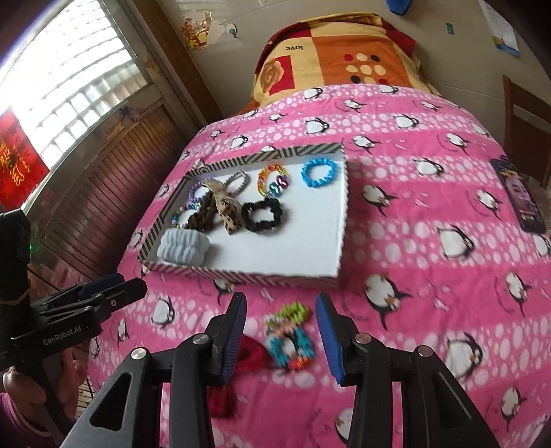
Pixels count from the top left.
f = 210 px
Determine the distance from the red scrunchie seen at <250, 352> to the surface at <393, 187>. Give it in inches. Close to 11.0 in.
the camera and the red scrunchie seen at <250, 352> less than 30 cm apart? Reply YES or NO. YES
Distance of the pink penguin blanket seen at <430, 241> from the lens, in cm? About 20.4 cm.
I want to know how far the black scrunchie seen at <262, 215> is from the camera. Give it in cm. The camera is 30.9 cm from the black scrunchie seen at <262, 215>.
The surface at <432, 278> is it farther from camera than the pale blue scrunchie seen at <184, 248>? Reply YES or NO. NO
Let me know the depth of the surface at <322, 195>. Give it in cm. 29.3 cm.
